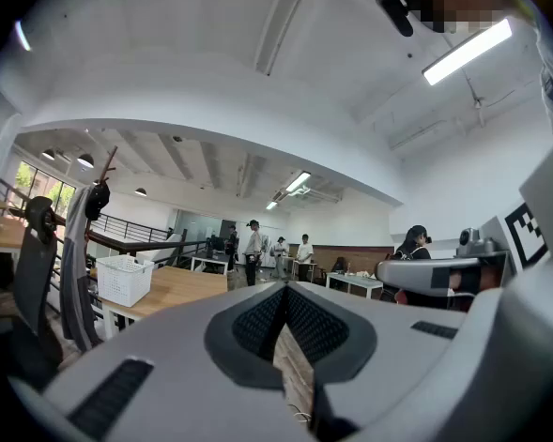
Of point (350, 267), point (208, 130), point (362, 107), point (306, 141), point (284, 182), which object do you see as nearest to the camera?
point (208, 130)

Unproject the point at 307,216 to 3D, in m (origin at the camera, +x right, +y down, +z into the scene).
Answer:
(1.242, -0.186, 5.569)

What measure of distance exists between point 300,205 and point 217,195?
354.5 cm

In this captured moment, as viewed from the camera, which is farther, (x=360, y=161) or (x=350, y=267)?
(x=350, y=267)

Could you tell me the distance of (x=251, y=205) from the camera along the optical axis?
6032 millimetres

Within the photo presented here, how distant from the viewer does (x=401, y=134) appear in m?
1.712

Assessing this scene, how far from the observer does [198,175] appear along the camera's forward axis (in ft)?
16.283

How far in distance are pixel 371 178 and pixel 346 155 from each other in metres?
0.490

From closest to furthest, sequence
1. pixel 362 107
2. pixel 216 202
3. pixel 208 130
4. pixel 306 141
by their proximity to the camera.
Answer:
pixel 208 130, pixel 306 141, pixel 362 107, pixel 216 202

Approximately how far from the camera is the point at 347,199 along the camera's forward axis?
3.669 metres

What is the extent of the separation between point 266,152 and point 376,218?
278.8cm

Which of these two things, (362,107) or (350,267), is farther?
(350,267)

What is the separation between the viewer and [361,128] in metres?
1.788

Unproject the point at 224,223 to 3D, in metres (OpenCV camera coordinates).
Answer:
(-2.169, 0.128, 5.781)

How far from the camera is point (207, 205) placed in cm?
554.4

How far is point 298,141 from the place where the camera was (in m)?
1.364

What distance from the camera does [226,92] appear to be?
3.865 ft

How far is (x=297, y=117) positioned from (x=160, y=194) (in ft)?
20.265

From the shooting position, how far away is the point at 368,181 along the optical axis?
1627 mm

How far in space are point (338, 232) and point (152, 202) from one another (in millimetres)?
7154

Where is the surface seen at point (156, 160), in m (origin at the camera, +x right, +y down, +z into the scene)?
(-4.207, -2.056, 3.847)

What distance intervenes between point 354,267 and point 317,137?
307.4 centimetres

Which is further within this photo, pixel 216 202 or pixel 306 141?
pixel 216 202
